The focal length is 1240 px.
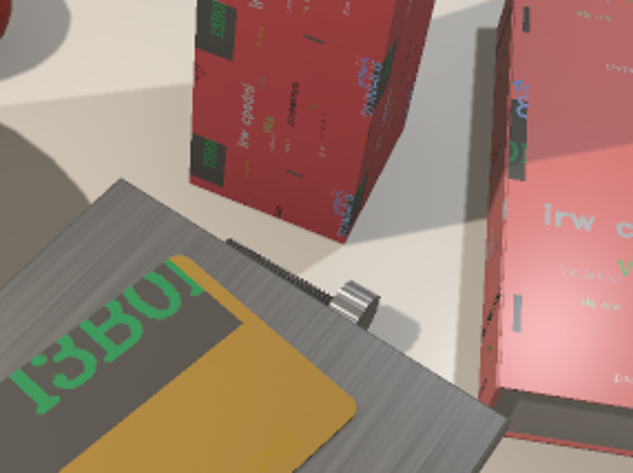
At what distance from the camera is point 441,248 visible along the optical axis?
0.51 metres

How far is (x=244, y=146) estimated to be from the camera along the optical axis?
0.48 m

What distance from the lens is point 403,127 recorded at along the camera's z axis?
1.777 feet

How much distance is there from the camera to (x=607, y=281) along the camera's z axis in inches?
18.23

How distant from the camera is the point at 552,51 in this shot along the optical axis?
53.6 centimetres

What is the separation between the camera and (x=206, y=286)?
0.27m
